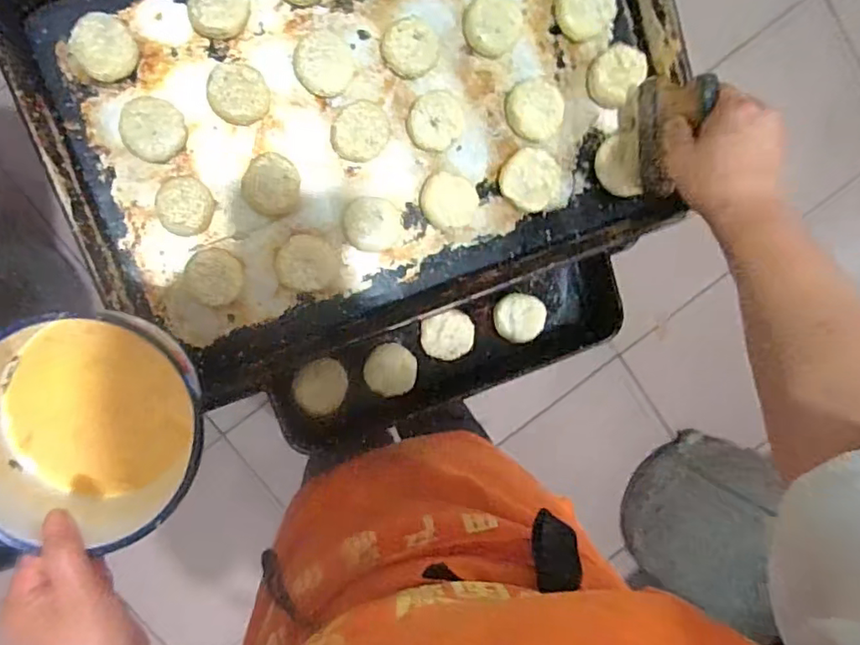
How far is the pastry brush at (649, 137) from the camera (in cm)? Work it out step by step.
Opposite edges: (708, 73), (648, 194)
Actual size across the view ≈ 12.5 cm
Size in the image = √((708 - 648)² + (194 - 73)²) = 135 px
Focal length ≈ 580 px
Depth = focal length × actual size / size in the image = 580 × 12.5 / 135 = 53.7 cm
